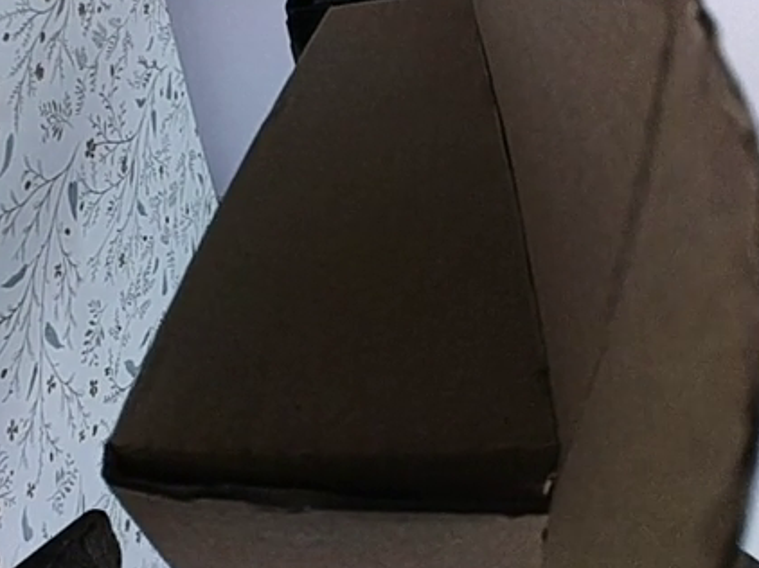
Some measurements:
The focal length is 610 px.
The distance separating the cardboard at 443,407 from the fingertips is 0.045 metres.
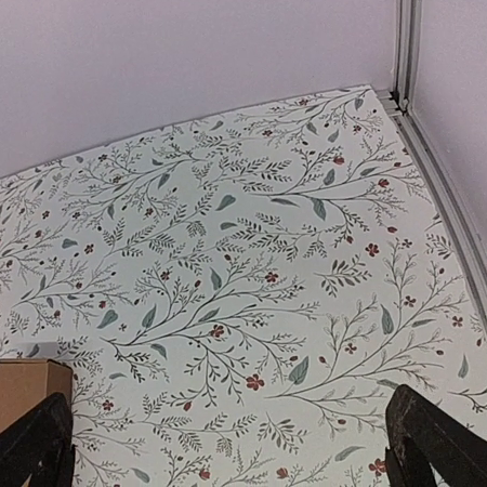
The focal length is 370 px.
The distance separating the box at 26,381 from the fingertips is 0.397 metres.
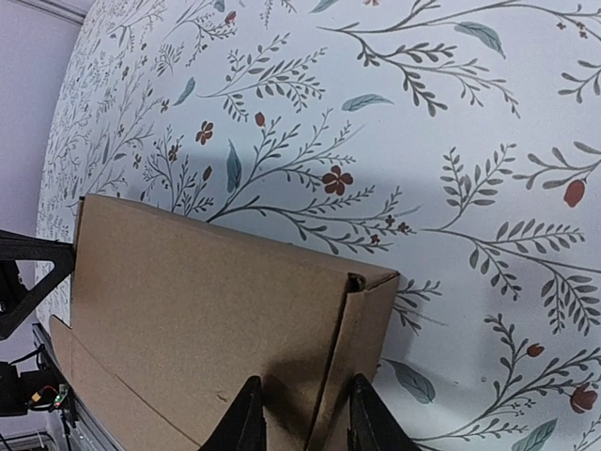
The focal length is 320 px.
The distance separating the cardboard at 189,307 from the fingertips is 0.052 metres.
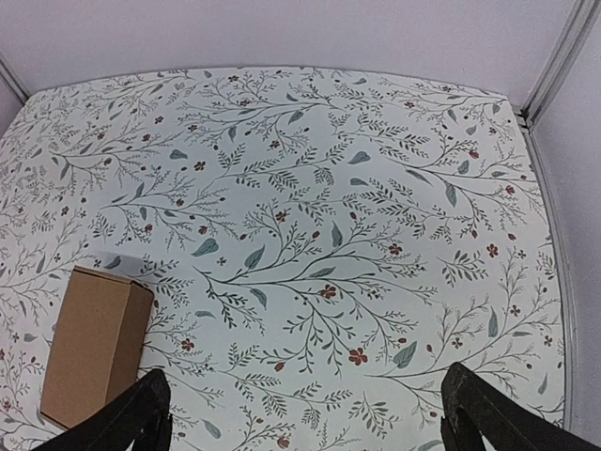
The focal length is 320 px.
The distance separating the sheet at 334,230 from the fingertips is 0.281 metres.
